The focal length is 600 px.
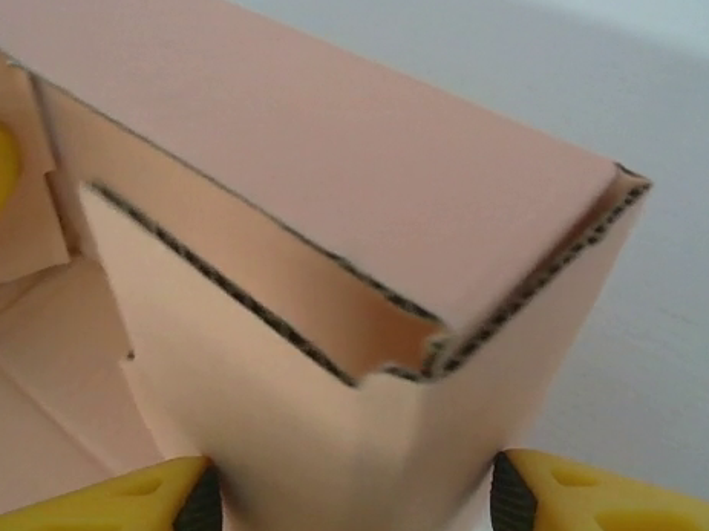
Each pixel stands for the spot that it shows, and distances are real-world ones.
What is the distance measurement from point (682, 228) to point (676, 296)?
16 mm

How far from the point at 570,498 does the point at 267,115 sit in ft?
0.194

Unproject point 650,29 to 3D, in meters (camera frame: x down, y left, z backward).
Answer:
(-0.059, -0.074, -0.148)

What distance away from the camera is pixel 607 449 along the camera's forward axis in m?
0.129

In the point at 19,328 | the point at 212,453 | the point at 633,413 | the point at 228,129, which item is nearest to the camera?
the point at 228,129

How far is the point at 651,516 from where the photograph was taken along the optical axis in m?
0.071

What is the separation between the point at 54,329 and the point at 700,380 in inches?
6.23

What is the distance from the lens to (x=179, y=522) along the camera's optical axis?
0.076 metres

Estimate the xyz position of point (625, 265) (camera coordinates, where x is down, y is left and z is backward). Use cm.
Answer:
(0.0, -6.2, -13.6)

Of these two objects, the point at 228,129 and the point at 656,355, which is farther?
the point at 656,355

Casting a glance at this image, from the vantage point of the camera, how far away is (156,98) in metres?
0.069

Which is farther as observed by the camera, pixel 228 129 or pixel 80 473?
pixel 80 473

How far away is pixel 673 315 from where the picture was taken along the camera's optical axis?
13.1 centimetres

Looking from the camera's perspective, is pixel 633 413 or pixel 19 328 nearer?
pixel 633 413

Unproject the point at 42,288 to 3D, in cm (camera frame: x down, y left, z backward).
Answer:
(0.7, 8.9, -17.0)

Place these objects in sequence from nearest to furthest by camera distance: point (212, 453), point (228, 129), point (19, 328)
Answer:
point (228, 129) < point (212, 453) < point (19, 328)

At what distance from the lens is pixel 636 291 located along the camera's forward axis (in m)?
0.135

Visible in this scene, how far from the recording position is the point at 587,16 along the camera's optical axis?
0.154 meters

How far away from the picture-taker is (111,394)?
5.86 inches

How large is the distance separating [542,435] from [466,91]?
91 millimetres

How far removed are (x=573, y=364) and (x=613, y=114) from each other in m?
0.062

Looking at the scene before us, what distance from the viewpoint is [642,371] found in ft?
0.428

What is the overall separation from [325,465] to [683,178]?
11.3 centimetres
